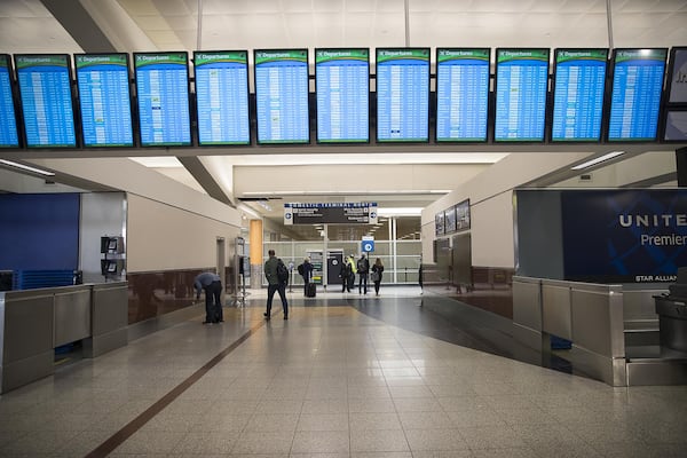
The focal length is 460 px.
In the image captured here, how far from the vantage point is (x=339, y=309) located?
1371cm

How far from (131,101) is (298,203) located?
1380cm

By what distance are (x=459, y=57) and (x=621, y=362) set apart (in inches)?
153

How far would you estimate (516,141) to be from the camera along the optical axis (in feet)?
17.3

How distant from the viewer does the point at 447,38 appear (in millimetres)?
7719

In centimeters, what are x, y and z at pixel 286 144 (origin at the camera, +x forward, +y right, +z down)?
(532, -66, -98)

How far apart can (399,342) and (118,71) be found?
5916mm

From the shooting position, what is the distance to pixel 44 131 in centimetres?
520

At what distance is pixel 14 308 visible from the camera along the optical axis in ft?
17.6

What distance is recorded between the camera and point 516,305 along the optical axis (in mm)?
7855

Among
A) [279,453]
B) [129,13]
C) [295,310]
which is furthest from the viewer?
[295,310]

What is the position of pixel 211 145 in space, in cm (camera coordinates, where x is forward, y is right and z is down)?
(530, -153, -96)

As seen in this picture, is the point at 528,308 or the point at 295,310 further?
the point at 295,310

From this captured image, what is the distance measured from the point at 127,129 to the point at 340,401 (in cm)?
384

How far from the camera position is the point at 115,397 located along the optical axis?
4.92 metres

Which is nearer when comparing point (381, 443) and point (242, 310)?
point (381, 443)

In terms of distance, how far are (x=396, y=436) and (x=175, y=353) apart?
15.7 feet

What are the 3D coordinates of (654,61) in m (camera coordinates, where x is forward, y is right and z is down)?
(5.12, 3.48, -1.88)

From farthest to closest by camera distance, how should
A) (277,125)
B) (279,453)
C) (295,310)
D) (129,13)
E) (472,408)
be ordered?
(295,310), (129,13), (277,125), (472,408), (279,453)

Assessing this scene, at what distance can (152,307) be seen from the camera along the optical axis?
9547 mm

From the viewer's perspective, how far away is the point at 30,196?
324 inches

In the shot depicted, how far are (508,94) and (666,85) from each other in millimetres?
1763

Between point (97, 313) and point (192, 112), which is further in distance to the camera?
point (97, 313)
